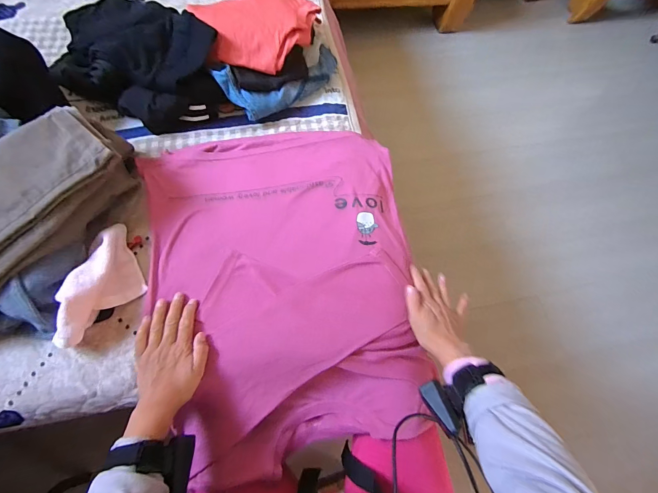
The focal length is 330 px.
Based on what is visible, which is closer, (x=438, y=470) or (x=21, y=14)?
(x=438, y=470)

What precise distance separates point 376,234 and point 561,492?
411 millimetres

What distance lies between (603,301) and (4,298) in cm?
207.3

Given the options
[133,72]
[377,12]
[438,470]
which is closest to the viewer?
[438,470]

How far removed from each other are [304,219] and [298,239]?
0.131 feet

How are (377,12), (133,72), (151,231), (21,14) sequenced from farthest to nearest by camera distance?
(377,12), (21,14), (133,72), (151,231)

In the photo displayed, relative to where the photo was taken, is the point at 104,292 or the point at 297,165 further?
the point at 297,165

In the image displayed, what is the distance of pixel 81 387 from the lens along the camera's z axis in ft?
1.508

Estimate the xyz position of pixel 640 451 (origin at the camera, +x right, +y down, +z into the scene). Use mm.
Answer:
(964, 635, 977)

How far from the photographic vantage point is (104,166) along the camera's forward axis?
1.640 ft

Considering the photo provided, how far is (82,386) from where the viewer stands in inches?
18.09

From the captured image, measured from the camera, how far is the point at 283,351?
50.9 cm

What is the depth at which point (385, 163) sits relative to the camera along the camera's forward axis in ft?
2.191

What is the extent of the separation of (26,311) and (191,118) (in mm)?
433

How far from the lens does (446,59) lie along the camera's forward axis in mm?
1944

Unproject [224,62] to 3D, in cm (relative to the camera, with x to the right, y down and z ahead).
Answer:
(-20.4, -36.3, 65.8)

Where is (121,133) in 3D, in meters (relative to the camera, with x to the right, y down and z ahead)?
(-0.398, -0.218, 0.645)

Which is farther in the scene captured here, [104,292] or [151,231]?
[151,231]

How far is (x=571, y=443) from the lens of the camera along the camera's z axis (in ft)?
3.708

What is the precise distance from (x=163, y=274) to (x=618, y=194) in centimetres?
193.4

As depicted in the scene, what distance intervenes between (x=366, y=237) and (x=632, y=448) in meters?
1.175

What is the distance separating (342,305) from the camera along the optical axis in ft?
1.727

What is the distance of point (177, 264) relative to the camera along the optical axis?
54.0 cm
